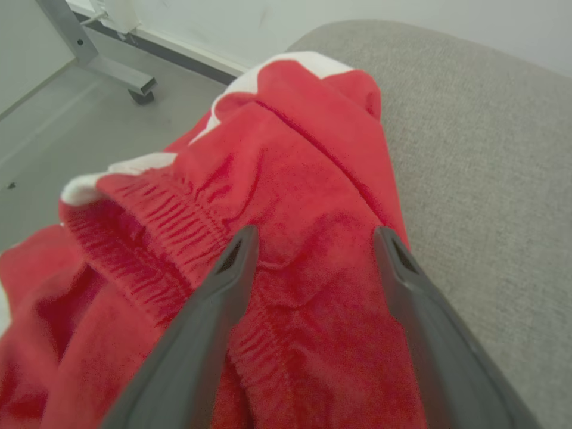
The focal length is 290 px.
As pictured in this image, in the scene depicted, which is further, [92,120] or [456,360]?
[92,120]

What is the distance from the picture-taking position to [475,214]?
12.4cm

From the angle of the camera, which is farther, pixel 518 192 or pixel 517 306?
pixel 518 192

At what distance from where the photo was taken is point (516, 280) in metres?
0.108

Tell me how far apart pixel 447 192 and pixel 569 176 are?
0.069 meters

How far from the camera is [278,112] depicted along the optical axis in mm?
150

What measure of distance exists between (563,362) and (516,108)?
0.142 metres

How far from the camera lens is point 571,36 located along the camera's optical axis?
0.279 m

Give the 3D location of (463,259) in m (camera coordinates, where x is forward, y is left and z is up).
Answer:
(0.114, -0.074, -0.019)

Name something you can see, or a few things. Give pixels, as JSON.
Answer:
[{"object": "floor", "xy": [43, 137]}, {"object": "garment", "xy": [294, 179]}]

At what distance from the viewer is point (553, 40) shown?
290 millimetres

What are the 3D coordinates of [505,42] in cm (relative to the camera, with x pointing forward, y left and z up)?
(31.7, -25.7, 20.3)

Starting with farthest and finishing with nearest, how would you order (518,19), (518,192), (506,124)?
(518,19) → (506,124) → (518,192)

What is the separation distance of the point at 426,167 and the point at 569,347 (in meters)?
0.093

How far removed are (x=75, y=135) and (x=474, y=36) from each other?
2.308ft

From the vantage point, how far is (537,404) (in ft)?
0.284

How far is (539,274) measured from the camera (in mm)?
109

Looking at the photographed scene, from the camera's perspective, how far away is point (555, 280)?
0.107 m
